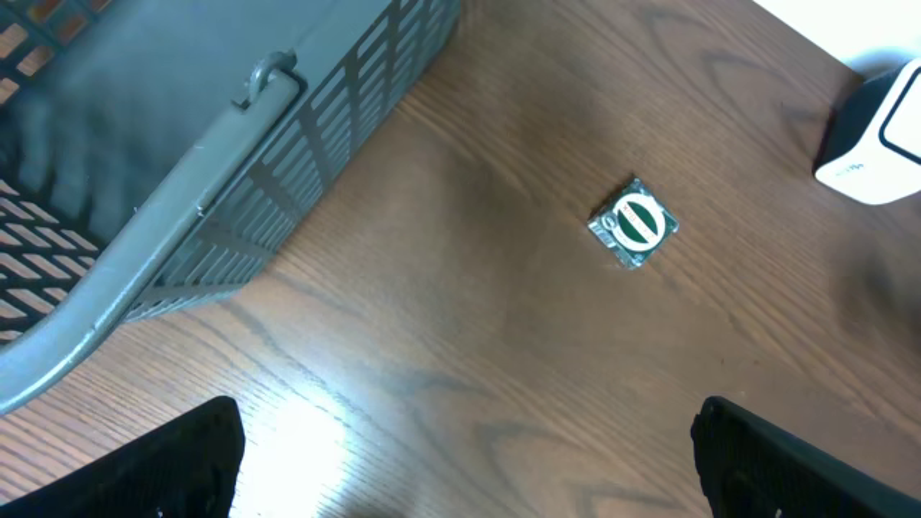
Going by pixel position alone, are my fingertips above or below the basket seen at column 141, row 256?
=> Below.
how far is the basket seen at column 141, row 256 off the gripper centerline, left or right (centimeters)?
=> left: 11.0
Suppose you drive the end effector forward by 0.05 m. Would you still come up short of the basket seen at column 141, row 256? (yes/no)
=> Yes.
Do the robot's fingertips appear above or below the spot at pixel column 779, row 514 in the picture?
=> Above.
